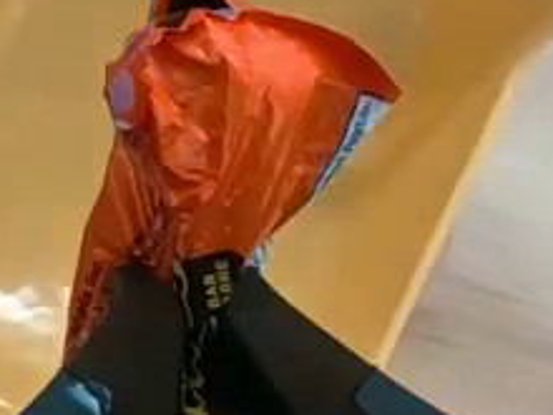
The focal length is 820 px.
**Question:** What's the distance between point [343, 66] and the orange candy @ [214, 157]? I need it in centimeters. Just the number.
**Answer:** 2.1

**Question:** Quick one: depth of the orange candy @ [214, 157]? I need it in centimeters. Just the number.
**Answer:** 9.7

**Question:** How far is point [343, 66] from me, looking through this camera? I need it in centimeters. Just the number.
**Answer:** 10.5

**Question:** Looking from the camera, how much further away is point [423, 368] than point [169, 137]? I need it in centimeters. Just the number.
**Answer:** 16.2

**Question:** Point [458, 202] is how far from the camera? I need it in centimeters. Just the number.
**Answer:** 20.3

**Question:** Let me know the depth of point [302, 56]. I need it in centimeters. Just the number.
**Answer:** 10.1

